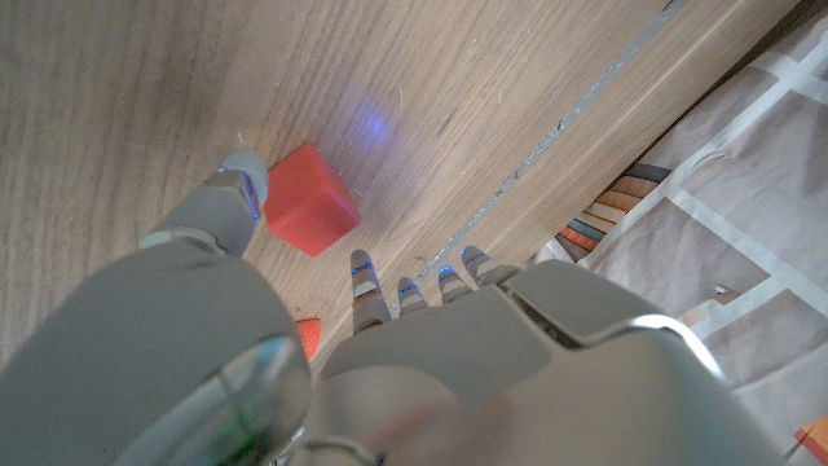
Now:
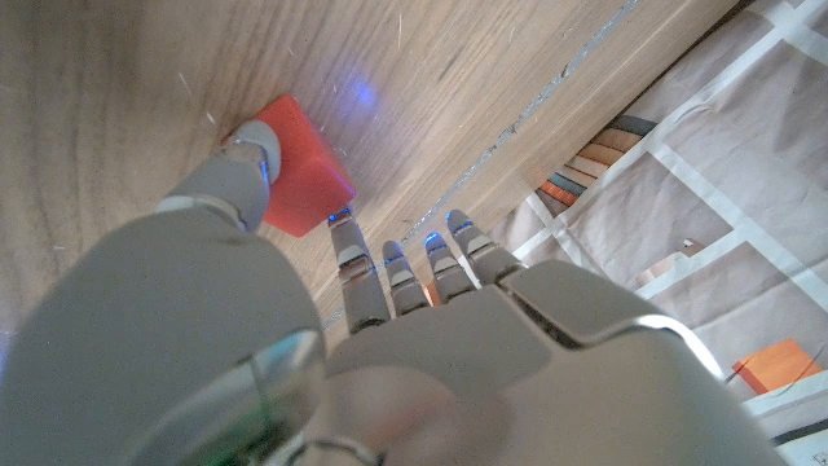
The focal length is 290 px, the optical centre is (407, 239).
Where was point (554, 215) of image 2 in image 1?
[575, 260]
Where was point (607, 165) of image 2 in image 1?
[625, 210]
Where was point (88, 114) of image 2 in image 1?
[178, 162]
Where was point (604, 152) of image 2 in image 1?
[622, 198]
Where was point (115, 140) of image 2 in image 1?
[191, 180]
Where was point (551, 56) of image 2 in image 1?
[543, 113]
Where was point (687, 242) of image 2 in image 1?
[719, 289]
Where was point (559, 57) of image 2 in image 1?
[552, 113]
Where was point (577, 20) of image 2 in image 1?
[562, 83]
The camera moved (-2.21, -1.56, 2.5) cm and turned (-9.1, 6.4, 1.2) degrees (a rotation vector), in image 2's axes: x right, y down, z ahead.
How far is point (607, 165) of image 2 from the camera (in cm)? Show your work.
Same point in image 1: (625, 210)
Lens distortion: small
With the camera's turn undone = (625, 210) rotated by (9.1, -6.4, -1.2) degrees = (582, 162)
Shift in x = 582 - 607 = -25 px
Pixels from centre = 582 - 407 = 175 px
Depth = (focal length · move right - pixels from centre · move ahead) / shift = (290 · (-2.21) - 175 · 2.5) / (-25) = (-640.9 - 437.5) / (-25) = -1078.4 / (-25) = 43.1 cm
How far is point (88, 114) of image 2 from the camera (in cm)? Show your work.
Same point in image 1: (178, 162)
Lens distortion: small, but non-square pixels can throw off triangulation
Depth by eye ≈ 10.1 cm
